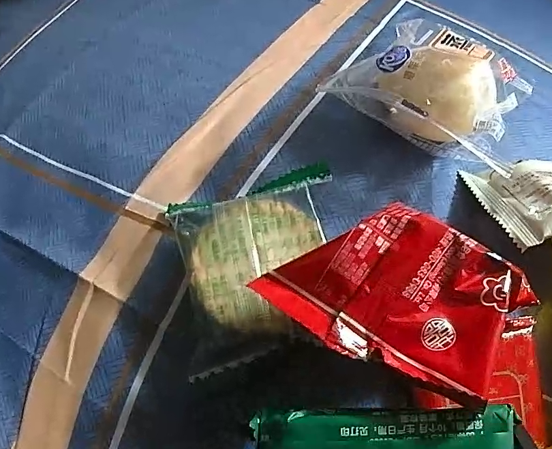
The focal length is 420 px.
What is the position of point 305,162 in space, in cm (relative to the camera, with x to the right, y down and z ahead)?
(1.2, -2.8, 18.6)

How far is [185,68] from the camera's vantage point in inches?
8.66

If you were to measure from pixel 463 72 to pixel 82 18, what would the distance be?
0.848 ft

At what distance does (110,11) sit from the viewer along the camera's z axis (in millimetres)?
259

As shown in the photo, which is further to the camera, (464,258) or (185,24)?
(185,24)

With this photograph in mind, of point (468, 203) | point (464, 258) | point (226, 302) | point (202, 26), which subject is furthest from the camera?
point (202, 26)

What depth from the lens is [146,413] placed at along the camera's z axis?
0.134 m

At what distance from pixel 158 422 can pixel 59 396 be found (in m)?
0.043

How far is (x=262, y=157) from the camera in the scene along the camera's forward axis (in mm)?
188

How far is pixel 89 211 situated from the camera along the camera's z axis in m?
0.176

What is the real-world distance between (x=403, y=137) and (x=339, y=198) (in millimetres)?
50

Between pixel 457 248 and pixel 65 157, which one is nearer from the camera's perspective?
pixel 457 248

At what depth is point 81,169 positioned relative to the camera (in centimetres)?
18.8

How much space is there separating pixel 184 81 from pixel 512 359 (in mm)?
204

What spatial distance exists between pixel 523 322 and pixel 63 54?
0.987 ft

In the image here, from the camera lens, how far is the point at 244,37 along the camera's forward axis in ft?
0.766

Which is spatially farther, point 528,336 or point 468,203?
point 468,203

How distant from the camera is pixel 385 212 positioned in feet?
0.405

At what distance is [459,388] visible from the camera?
0.089 metres

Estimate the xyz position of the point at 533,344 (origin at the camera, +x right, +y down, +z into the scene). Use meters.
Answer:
(0.102, 0.045, 0.140)

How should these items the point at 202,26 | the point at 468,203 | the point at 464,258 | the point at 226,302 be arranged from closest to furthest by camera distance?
the point at 464,258 < the point at 226,302 < the point at 468,203 < the point at 202,26

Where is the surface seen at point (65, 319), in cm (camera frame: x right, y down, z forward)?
(-8.7, 3.2, 15.2)

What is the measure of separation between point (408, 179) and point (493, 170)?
45mm
